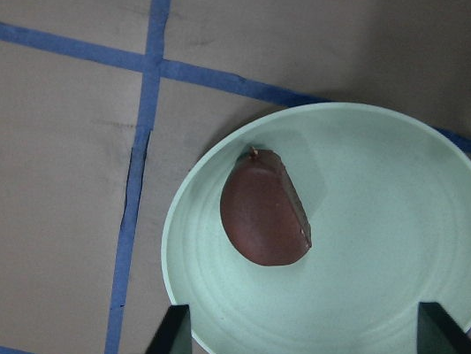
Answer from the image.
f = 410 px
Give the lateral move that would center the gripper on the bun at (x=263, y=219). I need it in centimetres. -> 1.6 cm to the left
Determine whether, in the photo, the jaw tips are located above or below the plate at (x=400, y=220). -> below
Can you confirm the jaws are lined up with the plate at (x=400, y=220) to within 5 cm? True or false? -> false
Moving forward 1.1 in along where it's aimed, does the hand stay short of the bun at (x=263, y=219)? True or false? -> true
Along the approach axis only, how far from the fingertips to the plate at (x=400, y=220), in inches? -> 3.8 in
